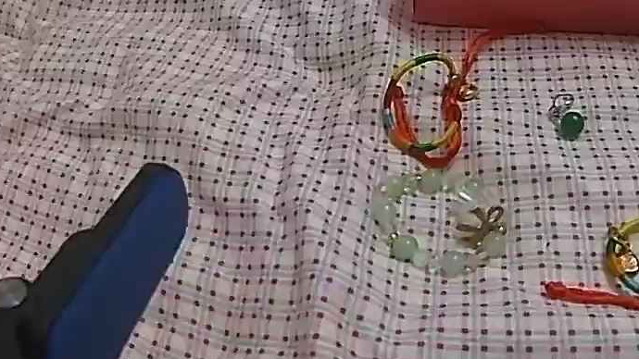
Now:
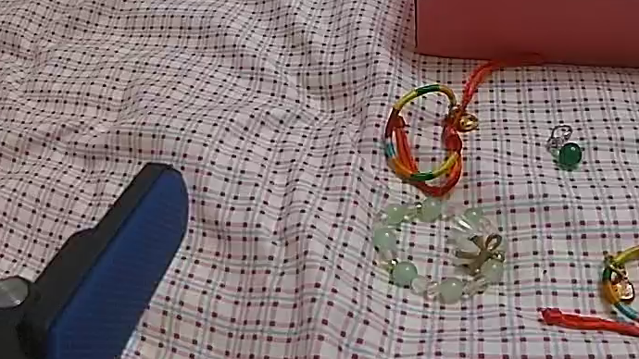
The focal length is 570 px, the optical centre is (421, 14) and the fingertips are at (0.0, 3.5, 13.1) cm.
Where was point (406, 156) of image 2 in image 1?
[405, 127]
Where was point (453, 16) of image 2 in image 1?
out of view
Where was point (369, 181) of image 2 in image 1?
[368, 153]
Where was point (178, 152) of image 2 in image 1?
[174, 127]
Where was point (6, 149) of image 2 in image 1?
[2, 130]
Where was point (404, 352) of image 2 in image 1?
[405, 328]
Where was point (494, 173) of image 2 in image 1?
[496, 143]
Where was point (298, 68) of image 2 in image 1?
[295, 39]
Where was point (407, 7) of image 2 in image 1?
out of view
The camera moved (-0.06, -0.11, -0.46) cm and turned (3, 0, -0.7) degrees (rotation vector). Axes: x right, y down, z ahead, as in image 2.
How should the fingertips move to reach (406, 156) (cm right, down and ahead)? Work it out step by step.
Match in image 1: (405, 127)
Lens distortion: small
With the camera's turn undone = (405, 127) rotated by (-3, 0, 0.7) degrees = (403, 158)
Parallax in x = 403 − 406 = -3 px, too small to triangulate
Depth by eye ≈ 22.8 cm
Right of the camera = (x − centre x) × depth ÷ focal length = (406 − 421) × 22.8 ÷ 570 = -0.6 cm
Down from the camera = (y − centre y) × depth ÷ focal length = (156 − 14) × 22.8 ÷ 570 = 5.7 cm
Offset = (right, down, depth) − fingertips = (-0.6, 5.7, 22.8) − (0.0, 3.5, 13.1) = (-0.6, 2.2, 9.7) cm
Between the fingers? no
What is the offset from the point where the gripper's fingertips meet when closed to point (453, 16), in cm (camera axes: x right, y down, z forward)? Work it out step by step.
Match in image 1: out of view, so can't triangulate
Depth by eye ≈ 27.0 cm
Right of the camera = (x − centre x) × depth ÷ focal length = (453 − 421) × 27.0 ÷ 570 = 1.5 cm
Down from the camera = (y − centre y) × depth ÷ focal length = (16 − 14) × 27.0 ÷ 570 = 0.1 cm
Offset = (right, down, depth) − fingertips = (1.5, 0.1, 27.0) − (0.0, 3.5, 13.1) = (1.5, -3.4, 13.9) cm
Between the fingers? no
